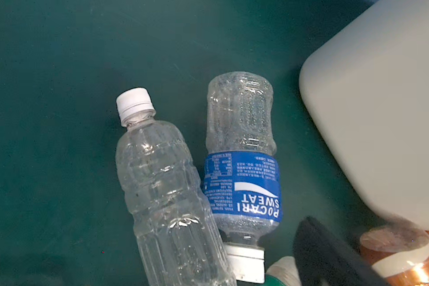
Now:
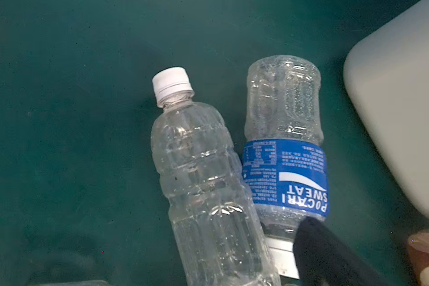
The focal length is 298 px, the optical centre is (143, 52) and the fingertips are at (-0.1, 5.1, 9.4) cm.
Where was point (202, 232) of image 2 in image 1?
[161, 244]
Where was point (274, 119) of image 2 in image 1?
[230, 132]
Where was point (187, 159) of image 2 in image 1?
[148, 176]
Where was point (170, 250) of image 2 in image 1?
[136, 264]
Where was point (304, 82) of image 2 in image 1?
[256, 96]
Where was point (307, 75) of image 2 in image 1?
[259, 89]
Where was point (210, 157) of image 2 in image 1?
[169, 173]
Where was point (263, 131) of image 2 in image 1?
[221, 144]
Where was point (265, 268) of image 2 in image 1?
[221, 274]
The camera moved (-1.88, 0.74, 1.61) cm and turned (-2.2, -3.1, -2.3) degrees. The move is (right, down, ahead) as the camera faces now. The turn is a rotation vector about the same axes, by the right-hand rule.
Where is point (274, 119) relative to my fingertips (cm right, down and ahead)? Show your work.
Same point in image 1: (230, 132)
Lens distortion: small
With the camera's turn undone = (230, 132) rotated by (2.2, 3.1, 2.3) degrees = (244, 125)
Shift in x = 244 - 274 = -30 px
Pixels from centre = 244 - 143 = 101 px
Depth = (focal length · move right - pixels from centre · move ahead) / shift = (298 · (-1.88) - 101 · 1.61) / (-30) = (-560.24 - 162.61) / (-30) = -722.85 / (-30) = 24.1 cm
Right of the camera ≈ 10.6 cm
Down from the camera ≈ 5.0 cm
Offset = (right, down, depth) - fingertips = (10.6, 5.0, 24.1) - (-0.1, 5.1, 9.4) = (10.7, -0.1, 14.7) cm
Between the fingers? no
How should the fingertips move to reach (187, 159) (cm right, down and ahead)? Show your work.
Same point in image 1: (148, 176)
Lens distortion: small
With the camera's turn undone = (148, 176) rotated by (2.2, 3.1, 2.3) degrees = (159, 163)
Shift in x = 159 - 187 = -28 px
Pixels from centre = 159 - 143 = 16 px
Depth = (focal length · move right - pixels from centre · move ahead) / shift = (298 · (-1.88) - 16 · 1.61) / (-28) = (-560.24 - 25.76) / (-28) = -586 / (-28) = 20.9 cm
Right of the camera ≈ 3.1 cm
Down from the camera ≈ 7.0 cm
Offset = (right, down, depth) - fingertips = (3.1, 7.0, 20.9) - (-0.1, 5.1, 9.4) = (3.2, 1.9, 11.5) cm
Between the fingers? no
